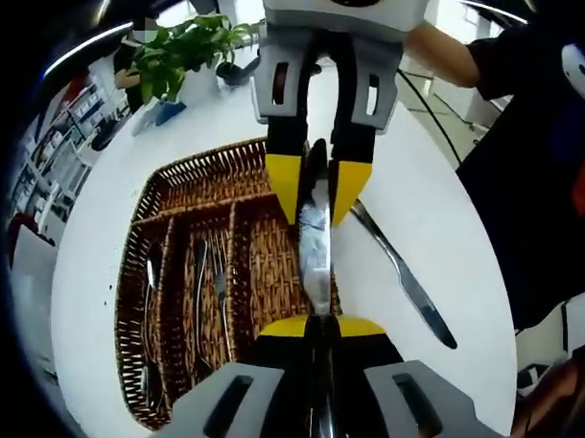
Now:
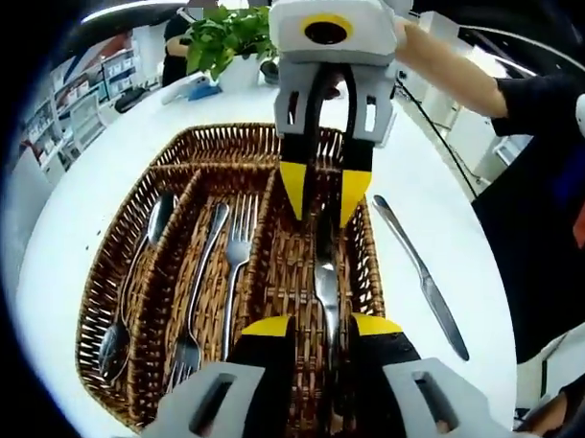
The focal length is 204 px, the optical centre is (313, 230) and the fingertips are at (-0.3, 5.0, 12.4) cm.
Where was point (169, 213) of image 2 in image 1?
[160, 261]
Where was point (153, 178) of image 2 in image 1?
[140, 230]
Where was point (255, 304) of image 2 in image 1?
[241, 329]
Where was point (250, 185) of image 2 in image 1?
[220, 218]
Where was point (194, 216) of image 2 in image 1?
[181, 256]
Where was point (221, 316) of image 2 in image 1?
[222, 341]
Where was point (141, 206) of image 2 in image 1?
[137, 259]
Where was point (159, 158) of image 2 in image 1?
[138, 210]
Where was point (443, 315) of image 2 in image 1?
[423, 306]
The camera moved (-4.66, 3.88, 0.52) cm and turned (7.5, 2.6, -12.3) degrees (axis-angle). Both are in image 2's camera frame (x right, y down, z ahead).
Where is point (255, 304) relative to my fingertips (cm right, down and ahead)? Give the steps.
Match in image 1: (241, 329)
Lens distortion: too large to triangulate
Depth ≈ 13.3 cm
Right of the camera ≈ -4.1 cm
Down from the camera ≈ 5.2 cm
Offset = (right, down, depth) − fingertips = (-4.1, 5.2, 13.3) − (-0.3, 5.0, 12.4) = (-3.8, 0.2, 0.9) cm
Between the fingers? maybe
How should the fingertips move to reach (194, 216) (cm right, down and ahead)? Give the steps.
Match in image 1: (181, 256)
Lens distortion: too large to triangulate
Depth ≈ 18.3 cm
Right of the camera ≈ -12.2 cm
Down from the camera ≈ -1.5 cm
Offset = (right, down, depth) − fingertips = (-12.2, -1.5, 18.3) − (-0.3, 5.0, 12.4) = (-11.9, -6.5, 5.9) cm
Between the fingers? no
